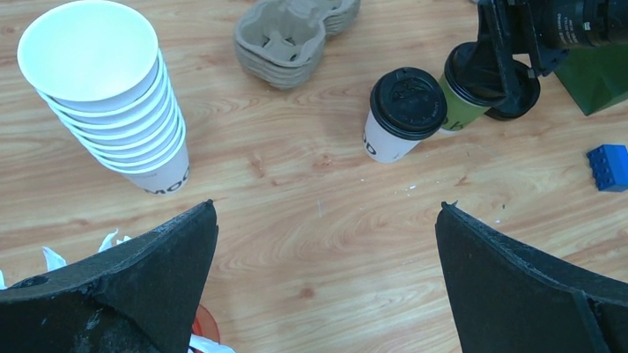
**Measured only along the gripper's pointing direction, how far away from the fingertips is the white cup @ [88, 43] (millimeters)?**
163 millimeters

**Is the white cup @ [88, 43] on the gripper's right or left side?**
left

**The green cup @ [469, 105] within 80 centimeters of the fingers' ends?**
yes

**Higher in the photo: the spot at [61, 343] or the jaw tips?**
the jaw tips

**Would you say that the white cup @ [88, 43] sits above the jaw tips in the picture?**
yes

